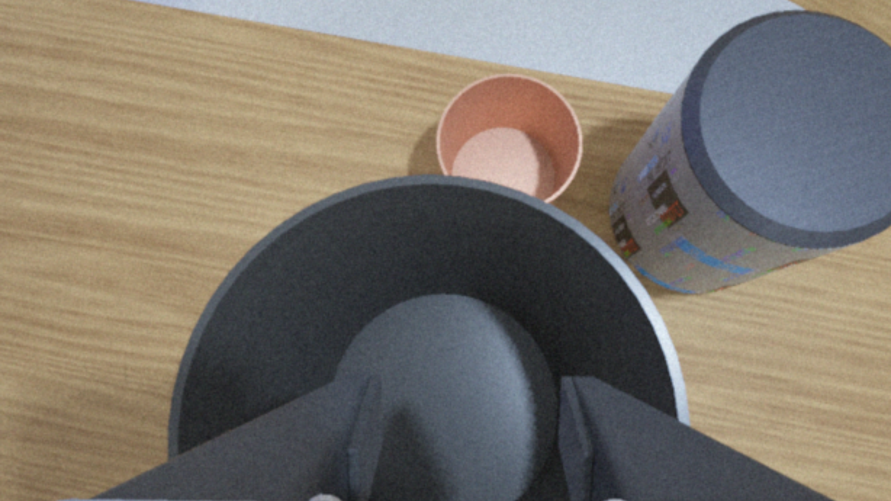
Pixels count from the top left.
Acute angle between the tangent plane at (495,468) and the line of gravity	90°
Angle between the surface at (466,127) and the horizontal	85°
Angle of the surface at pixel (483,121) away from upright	5°
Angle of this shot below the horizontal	79°
